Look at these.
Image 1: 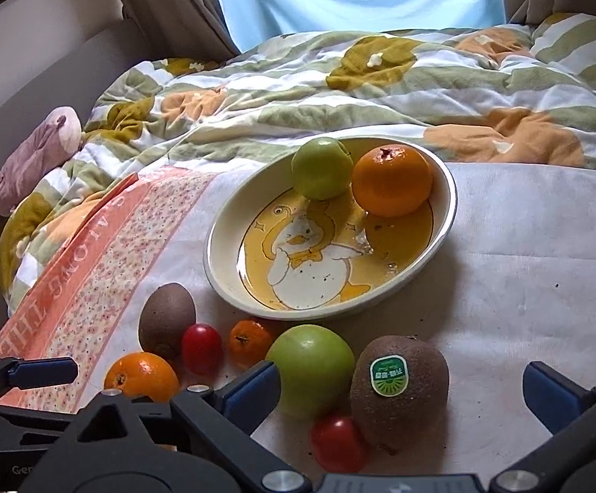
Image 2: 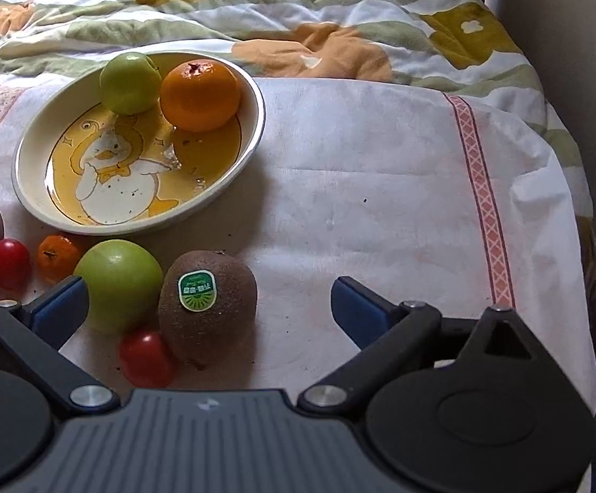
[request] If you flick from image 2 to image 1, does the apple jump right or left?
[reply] right
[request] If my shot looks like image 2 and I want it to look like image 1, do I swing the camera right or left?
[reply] left
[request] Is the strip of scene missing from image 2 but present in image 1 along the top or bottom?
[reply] top
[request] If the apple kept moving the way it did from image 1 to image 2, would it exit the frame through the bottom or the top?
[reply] the top
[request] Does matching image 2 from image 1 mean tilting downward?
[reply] yes
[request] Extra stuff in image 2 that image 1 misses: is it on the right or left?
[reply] right
